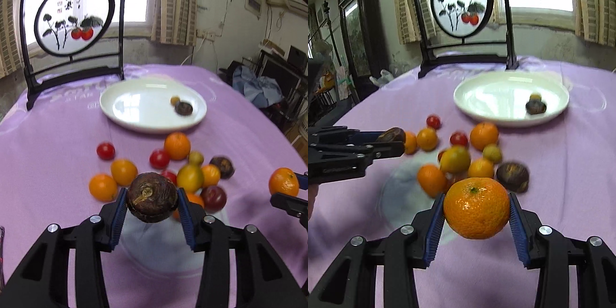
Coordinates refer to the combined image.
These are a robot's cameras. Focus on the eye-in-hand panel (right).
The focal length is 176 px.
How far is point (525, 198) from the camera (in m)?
0.21
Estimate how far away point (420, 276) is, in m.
0.15
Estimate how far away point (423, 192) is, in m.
0.23
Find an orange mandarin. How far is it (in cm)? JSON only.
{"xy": [476, 207], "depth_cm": 9.6}
